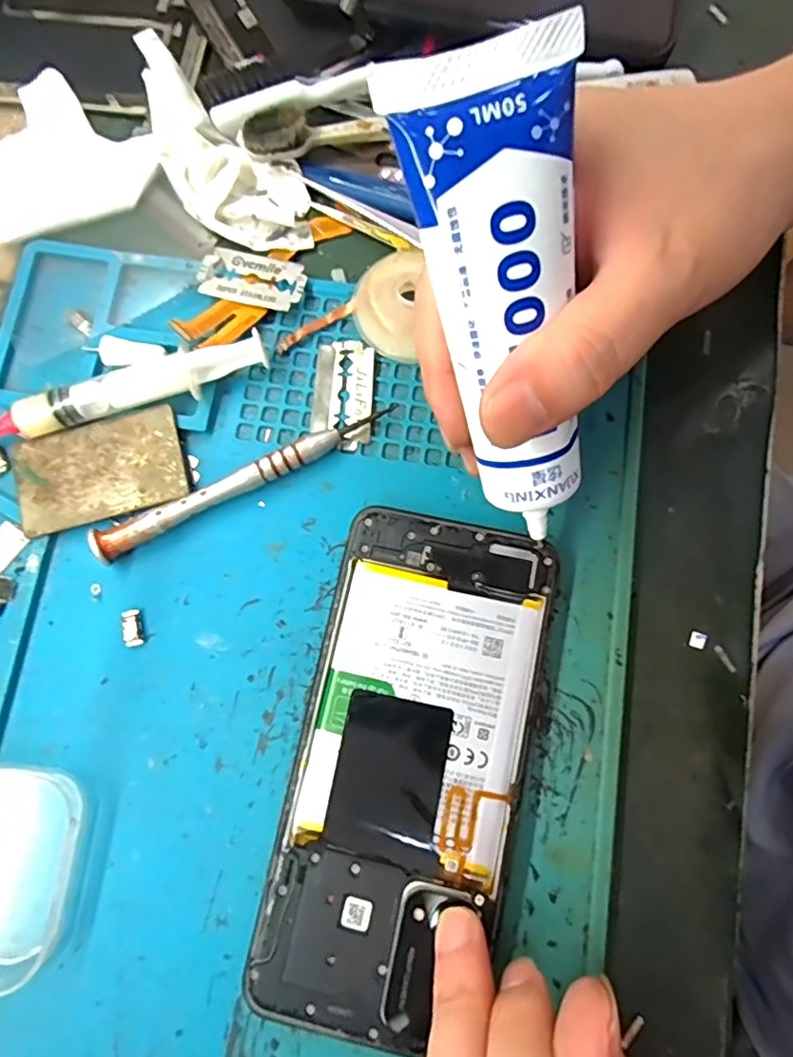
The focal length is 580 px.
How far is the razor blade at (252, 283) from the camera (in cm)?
22.9
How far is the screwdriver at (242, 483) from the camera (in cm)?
21.0
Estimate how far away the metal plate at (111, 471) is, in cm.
21.4
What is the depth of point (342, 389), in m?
0.219
